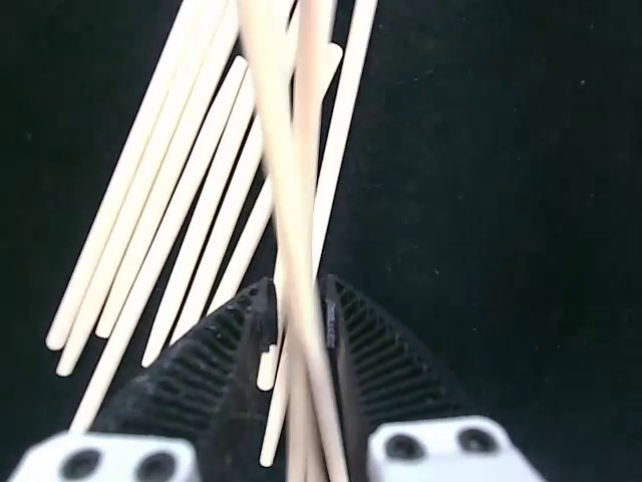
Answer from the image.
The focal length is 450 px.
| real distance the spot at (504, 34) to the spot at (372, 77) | 4.2 cm |
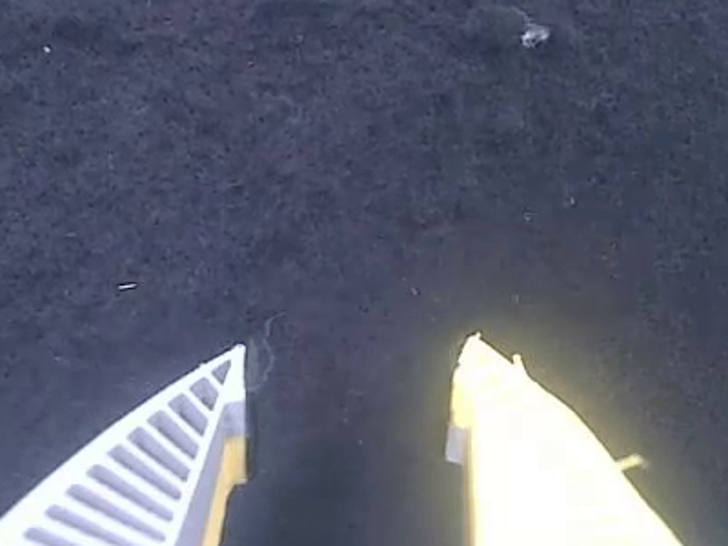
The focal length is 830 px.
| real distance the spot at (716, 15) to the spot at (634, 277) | 9.0 cm |
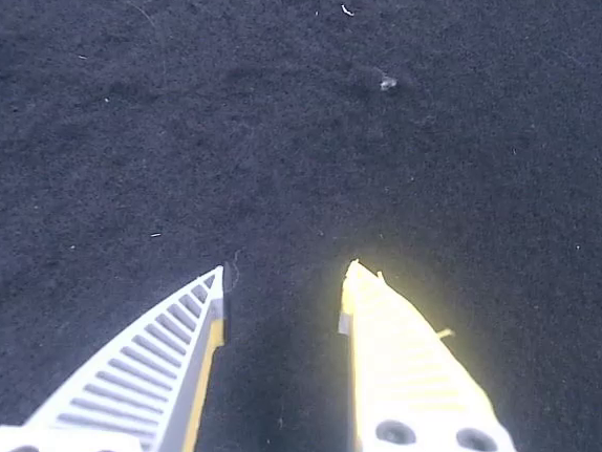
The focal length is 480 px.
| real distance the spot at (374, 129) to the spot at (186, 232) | 9.3 cm |
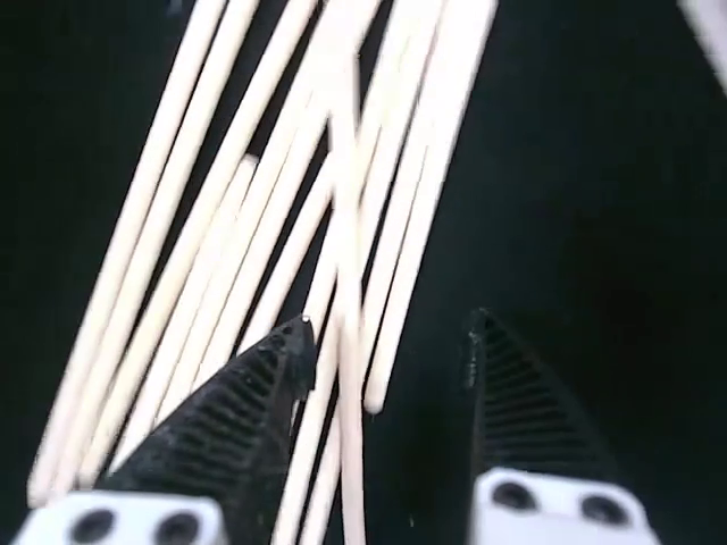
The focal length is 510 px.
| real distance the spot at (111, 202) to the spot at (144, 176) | 1.1 cm |
